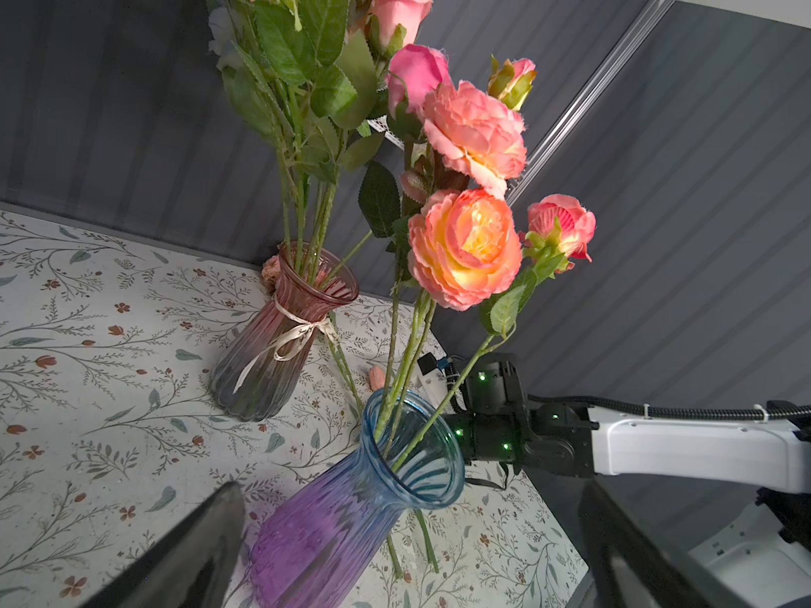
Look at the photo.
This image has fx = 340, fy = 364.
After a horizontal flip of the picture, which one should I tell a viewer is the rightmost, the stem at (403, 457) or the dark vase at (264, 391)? the dark vase
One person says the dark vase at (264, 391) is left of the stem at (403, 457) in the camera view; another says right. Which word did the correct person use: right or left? left
